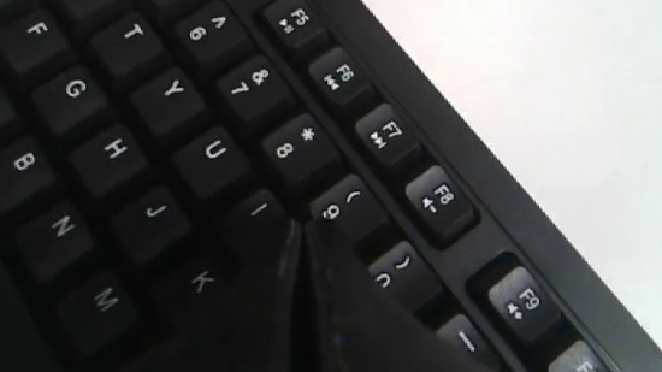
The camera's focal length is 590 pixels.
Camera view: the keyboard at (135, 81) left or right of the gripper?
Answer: left
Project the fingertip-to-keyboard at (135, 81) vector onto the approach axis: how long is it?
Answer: 1.6 in
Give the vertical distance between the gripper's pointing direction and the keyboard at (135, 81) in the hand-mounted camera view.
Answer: up by 1.3 in
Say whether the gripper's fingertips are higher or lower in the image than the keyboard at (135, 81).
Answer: lower
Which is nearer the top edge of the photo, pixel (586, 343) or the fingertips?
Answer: the fingertips
